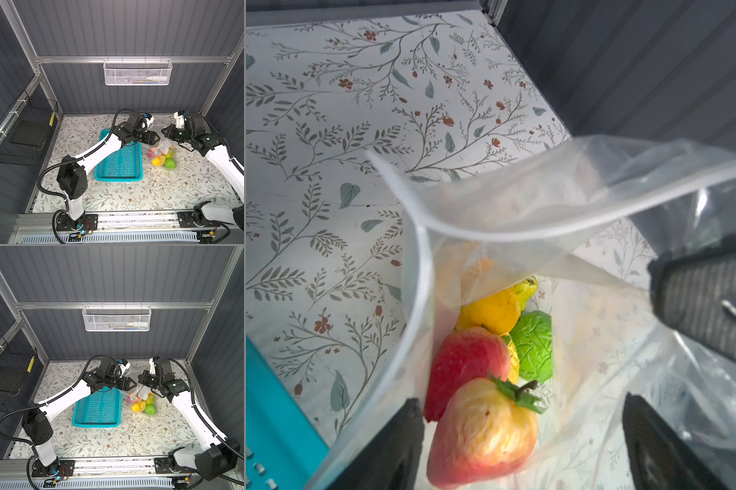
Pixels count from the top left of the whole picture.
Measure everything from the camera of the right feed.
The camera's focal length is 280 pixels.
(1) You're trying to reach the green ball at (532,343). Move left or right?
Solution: Right.
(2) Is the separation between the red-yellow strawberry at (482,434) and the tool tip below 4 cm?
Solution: No.
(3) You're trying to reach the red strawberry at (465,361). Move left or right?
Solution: Left.
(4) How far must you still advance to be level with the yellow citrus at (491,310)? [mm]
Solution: ~144 mm.
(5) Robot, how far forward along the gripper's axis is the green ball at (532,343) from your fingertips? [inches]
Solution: ~6.8 in.
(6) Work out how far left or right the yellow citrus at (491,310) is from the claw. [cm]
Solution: Left 2.7 cm.
